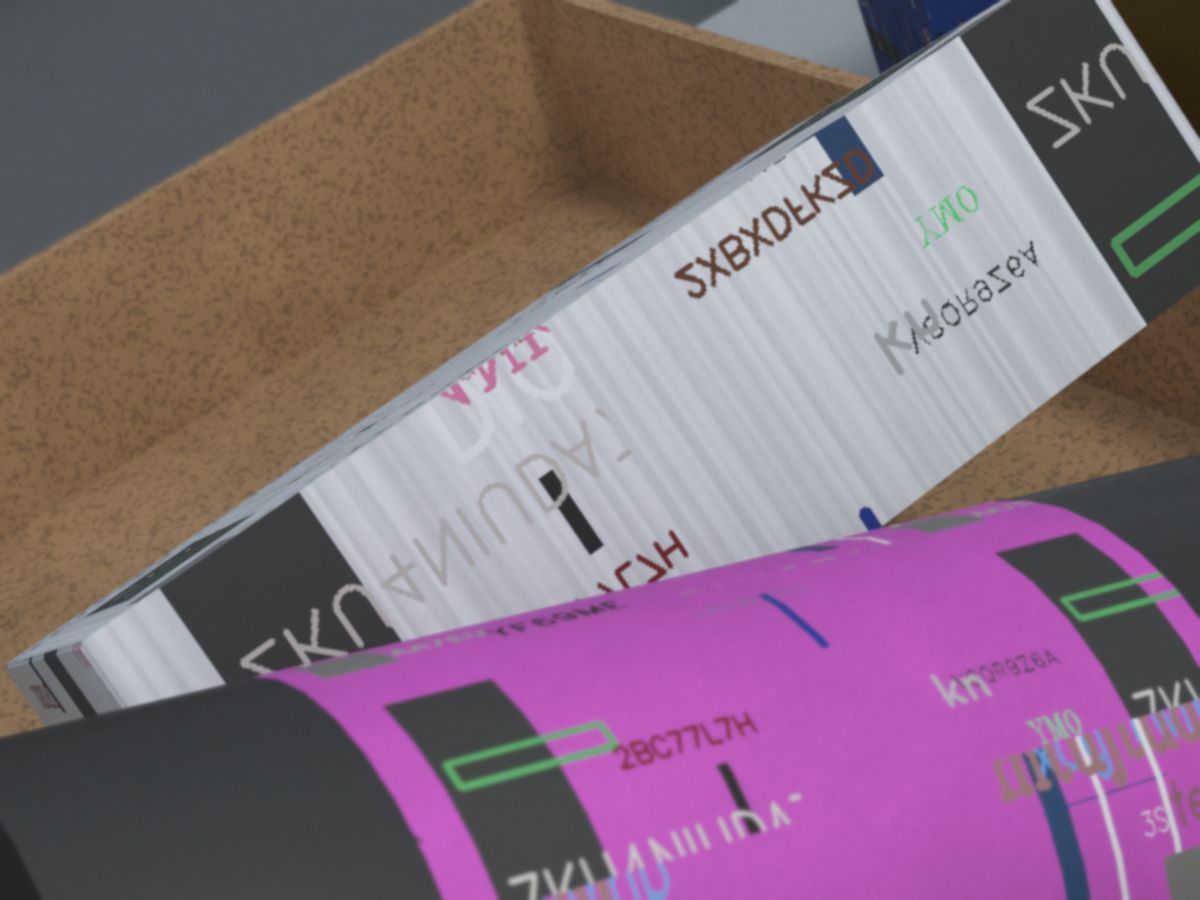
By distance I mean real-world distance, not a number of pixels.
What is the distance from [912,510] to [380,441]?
0.250 metres

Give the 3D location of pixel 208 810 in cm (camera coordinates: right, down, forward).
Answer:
(-4.1, 3.8, 26.7)

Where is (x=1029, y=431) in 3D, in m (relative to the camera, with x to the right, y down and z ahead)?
(0.108, -0.005, 0.635)

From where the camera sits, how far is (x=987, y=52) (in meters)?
0.439

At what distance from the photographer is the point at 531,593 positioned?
405 millimetres

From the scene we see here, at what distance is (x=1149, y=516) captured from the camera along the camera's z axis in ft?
1.133

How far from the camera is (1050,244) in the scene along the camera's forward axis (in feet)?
1.438

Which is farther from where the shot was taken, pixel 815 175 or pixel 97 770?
pixel 815 175

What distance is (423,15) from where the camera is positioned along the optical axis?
3.372m

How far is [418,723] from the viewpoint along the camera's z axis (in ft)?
0.933

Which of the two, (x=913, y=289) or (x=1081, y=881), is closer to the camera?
(x=1081, y=881)

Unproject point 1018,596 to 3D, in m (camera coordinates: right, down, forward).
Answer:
(0.054, 0.019, 0.323)

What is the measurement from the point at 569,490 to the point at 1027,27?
118mm

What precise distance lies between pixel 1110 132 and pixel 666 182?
0.356 metres

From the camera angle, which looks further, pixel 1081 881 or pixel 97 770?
pixel 1081 881

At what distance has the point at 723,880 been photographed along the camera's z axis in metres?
0.282

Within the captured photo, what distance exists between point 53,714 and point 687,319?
0.168 metres

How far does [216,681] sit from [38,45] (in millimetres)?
3576

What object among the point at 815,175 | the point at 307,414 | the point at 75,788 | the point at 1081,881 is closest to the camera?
the point at 75,788

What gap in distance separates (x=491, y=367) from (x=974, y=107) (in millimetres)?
99

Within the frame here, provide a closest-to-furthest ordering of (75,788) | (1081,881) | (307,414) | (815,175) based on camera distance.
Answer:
(75,788) < (1081,881) < (815,175) < (307,414)

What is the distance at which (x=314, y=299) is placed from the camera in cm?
80.2

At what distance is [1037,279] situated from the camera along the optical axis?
43.7 cm
